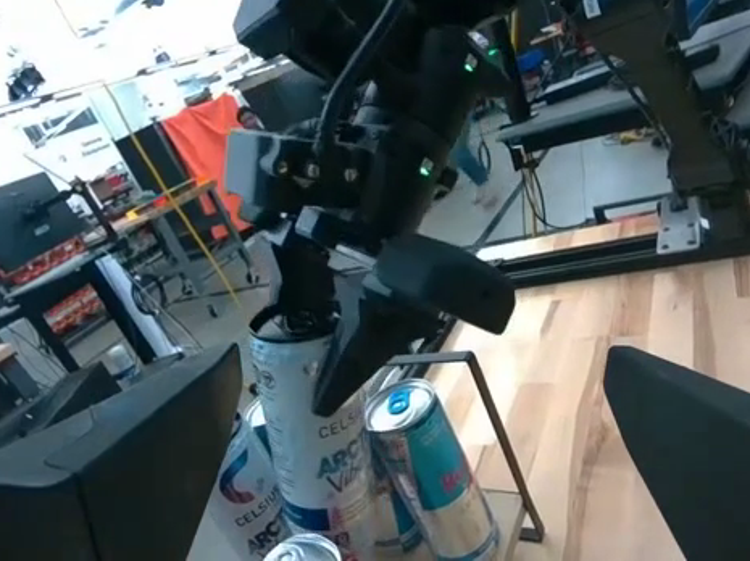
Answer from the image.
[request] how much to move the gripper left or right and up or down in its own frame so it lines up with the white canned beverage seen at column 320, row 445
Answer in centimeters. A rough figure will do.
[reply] Left: 4 cm, down: 13 cm.
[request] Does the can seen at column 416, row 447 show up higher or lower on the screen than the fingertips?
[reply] Lower.
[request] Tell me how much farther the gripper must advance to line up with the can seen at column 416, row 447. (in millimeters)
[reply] 174 mm.
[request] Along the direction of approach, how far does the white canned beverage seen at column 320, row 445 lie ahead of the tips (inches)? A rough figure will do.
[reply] 5 in.
